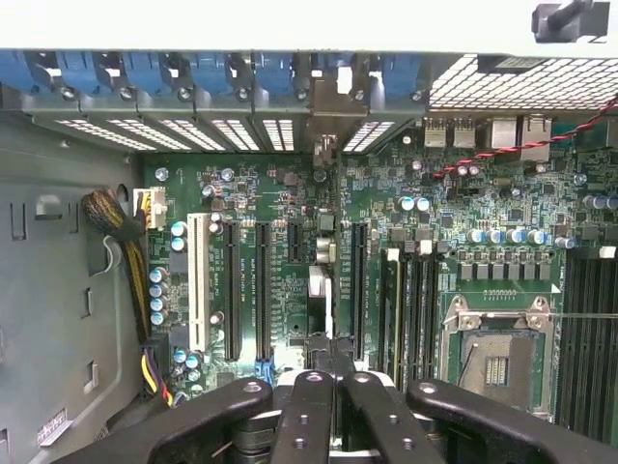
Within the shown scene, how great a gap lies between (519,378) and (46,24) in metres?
0.30

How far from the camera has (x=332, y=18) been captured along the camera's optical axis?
9.1cm

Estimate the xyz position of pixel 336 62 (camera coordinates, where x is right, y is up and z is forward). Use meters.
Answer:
(0.010, 0.058, 0.127)

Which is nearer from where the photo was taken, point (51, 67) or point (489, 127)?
point (51, 67)

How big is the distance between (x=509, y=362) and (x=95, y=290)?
0.847 feet

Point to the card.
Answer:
(323, 242)

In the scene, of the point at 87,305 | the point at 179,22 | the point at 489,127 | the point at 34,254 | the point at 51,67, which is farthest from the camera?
the point at 489,127

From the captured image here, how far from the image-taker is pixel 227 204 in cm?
24.2

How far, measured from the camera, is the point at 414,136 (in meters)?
0.24

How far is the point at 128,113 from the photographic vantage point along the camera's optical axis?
0.446 feet

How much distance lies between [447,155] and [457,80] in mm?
86

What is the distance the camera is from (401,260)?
23.4 cm

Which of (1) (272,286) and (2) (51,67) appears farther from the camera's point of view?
(1) (272,286)

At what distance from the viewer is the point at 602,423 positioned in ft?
0.84

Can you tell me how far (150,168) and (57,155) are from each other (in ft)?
0.26

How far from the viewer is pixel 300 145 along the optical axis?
20.9cm

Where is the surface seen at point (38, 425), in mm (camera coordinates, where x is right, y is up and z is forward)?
(-109, -76, 152)

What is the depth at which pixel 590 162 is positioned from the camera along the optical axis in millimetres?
245
